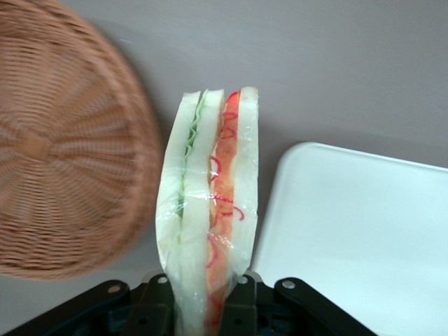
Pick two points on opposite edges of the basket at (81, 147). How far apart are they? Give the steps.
Real size ≈ 25.2 cm
Edges: (81, 19), (81, 274)
Size in pixels = 274 - 19 = 255 px
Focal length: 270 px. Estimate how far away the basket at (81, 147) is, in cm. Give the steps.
Distance from the camera = focal length · real size / size in pixels = 270 · 25.2 / 255 = 26.7 cm
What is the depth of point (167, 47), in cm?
27.6
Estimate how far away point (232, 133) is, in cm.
15.5
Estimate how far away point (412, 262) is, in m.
0.337
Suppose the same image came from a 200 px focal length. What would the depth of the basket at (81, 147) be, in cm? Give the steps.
Distance from the camera = focal length · real size / size in pixels = 200 · 25.2 / 255 = 19.8 cm
